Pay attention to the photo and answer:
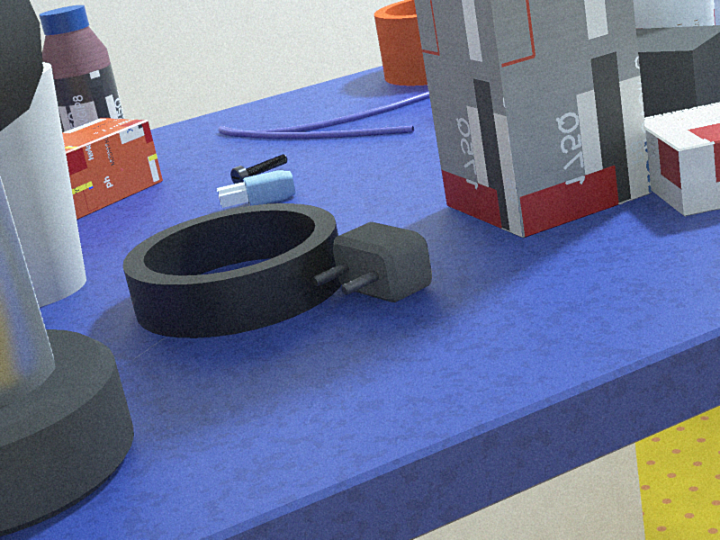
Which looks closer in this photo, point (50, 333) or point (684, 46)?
point (50, 333)

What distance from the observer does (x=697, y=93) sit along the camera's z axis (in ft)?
1.982

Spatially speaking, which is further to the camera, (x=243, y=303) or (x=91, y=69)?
(x=91, y=69)

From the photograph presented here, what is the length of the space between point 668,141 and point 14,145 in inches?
11.24

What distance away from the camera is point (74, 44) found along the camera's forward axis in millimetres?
783

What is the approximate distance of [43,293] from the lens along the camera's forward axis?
1.839 ft

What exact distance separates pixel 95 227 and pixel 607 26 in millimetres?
302

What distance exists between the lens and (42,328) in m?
0.394

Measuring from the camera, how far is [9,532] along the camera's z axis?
14.67 inches

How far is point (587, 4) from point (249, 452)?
0.819 feet

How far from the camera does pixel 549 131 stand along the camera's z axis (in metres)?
0.525

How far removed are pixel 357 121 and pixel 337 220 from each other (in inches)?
7.79

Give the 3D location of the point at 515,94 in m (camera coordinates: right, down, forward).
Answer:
(0.066, -0.074, 0.513)

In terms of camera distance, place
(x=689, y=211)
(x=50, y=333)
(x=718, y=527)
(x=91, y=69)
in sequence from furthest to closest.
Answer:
(x=718, y=527), (x=91, y=69), (x=689, y=211), (x=50, y=333)

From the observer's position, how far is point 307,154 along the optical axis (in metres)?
0.731

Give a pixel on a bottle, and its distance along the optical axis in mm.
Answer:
(78, 68), 784 mm

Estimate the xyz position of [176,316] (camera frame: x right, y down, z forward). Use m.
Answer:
(-0.075, 0.019, 0.493)

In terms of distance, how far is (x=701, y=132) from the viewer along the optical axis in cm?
52.9
